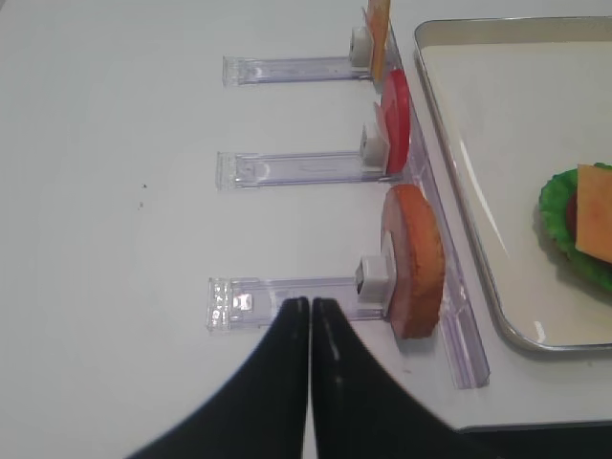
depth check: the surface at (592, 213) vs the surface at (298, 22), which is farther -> the surface at (298, 22)
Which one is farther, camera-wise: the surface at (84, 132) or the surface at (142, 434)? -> the surface at (84, 132)
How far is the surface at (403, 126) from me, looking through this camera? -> 34.1 cm
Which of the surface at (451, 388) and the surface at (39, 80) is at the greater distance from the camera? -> the surface at (39, 80)
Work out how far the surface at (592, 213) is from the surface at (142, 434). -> 32.1 cm
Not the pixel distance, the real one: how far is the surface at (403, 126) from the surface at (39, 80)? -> 35.8 cm
